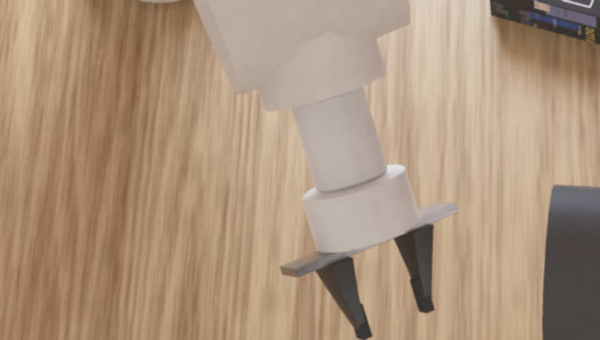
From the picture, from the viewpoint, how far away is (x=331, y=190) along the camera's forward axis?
131.5cm

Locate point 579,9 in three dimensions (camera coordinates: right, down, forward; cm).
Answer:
(21.8, -12.5, 166.4)

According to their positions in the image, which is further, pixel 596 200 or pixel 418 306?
pixel 418 306

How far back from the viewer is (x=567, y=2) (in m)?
1.669

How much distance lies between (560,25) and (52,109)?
41.4 cm

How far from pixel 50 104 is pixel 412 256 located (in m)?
0.484

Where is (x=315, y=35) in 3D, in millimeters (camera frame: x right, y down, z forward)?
(10, -81, 1276)

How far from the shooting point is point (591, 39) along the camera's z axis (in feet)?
5.542

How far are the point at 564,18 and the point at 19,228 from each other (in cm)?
46.0

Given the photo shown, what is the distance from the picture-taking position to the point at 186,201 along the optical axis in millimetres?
1669

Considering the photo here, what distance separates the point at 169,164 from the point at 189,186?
0.088 ft

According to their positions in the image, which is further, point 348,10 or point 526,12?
point 526,12

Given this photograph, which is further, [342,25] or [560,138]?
[560,138]

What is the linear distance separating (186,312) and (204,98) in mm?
192

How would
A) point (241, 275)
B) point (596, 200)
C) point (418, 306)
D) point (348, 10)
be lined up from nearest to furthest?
point (596, 200) → point (348, 10) → point (418, 306) → point (241, 275)

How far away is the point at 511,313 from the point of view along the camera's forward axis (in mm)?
1583

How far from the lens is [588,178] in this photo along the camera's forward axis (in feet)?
5.354

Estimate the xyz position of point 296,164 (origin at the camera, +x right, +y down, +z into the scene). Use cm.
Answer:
(-0.3, -0.4, 167.3)

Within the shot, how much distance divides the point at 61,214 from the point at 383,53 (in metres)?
0.288

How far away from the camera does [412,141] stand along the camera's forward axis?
5.477 feet

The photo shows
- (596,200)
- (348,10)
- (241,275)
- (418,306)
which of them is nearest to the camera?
(596,200)

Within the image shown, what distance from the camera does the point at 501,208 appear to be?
5.344 ft

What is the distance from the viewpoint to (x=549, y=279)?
1082mm
